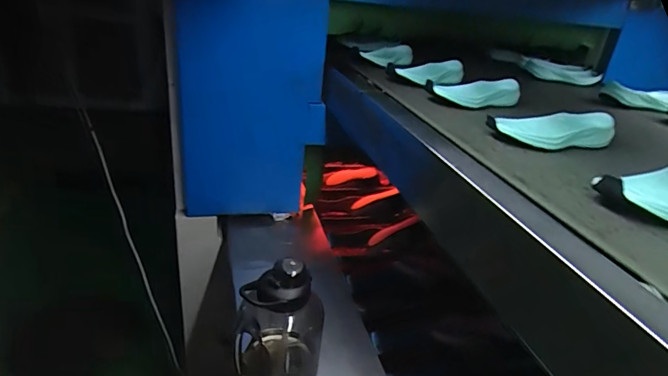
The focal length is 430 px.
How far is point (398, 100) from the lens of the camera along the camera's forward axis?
0.753 meters

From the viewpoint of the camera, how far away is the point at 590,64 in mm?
1266

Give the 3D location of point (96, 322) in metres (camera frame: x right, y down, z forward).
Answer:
(-0.876, 0.499, 1.609)

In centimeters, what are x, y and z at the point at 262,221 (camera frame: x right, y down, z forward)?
(-19.3, 9.2, 117.6)

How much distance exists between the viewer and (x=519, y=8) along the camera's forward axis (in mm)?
1190

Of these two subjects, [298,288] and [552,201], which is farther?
[298,288]

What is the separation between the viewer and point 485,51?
126.9cm

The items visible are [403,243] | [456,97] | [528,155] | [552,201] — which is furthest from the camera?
[403,243]

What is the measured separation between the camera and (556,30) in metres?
1.233

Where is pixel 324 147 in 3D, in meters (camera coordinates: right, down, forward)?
(-0.024, -0.105, 1.127)

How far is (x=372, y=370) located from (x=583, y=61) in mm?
1085

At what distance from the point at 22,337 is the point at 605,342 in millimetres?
1854

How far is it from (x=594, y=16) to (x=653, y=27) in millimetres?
147

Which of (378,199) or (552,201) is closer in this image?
(552,201)

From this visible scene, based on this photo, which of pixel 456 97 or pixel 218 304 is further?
pixel 218 304

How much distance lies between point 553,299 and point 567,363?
12.0cm

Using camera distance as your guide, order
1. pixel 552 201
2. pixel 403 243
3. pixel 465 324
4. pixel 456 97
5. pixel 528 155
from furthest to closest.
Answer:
1. pixel 403 243
2. pixel 465 324
3. pixel 456 97
4. pixel 528 155
5. pixel 552 201

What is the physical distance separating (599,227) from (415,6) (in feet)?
2.622

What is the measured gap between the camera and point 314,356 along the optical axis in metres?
0.693

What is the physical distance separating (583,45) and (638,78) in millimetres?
178

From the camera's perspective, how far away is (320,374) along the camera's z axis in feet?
2.365

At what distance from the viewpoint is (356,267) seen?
1.098 m

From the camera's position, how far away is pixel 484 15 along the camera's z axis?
3.887 feet
